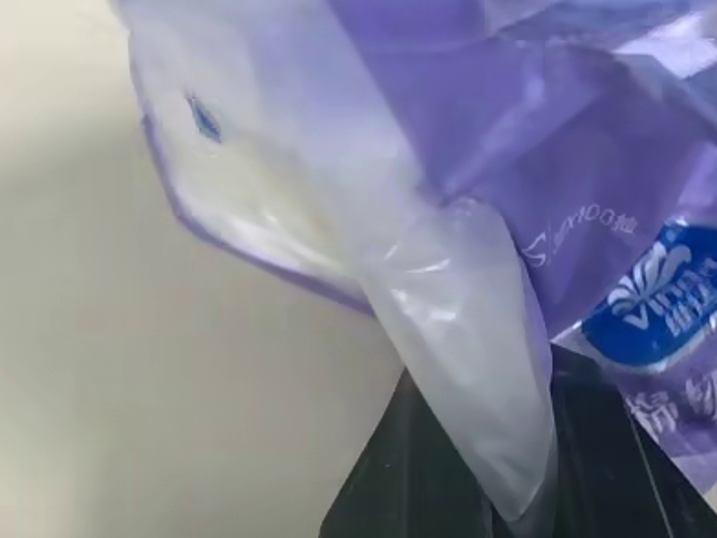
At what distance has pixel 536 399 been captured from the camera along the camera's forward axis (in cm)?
6.6

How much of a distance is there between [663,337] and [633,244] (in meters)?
0.013

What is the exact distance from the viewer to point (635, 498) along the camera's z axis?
60 millimetres

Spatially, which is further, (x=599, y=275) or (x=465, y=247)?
(x=599, y=275)

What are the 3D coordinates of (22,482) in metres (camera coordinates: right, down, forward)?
(-0.047, 0.030, 0.104)

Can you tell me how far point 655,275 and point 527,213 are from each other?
2.4 centimetres

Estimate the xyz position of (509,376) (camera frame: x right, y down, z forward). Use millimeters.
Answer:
(14, 10, 66)

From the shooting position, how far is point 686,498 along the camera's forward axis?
0.201 feet

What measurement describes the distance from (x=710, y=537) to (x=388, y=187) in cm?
4.4

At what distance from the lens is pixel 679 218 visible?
98 mm

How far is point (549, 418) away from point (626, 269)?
37 mm

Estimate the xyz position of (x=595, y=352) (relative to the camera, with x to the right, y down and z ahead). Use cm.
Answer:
(3.0, 1.1, 9.0)

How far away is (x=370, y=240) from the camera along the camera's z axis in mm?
69

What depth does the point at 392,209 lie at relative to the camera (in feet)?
0.232

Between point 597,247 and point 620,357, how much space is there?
0.015 metres

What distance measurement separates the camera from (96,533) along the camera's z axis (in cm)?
10.0

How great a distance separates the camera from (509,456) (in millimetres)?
64

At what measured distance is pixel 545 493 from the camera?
65mm
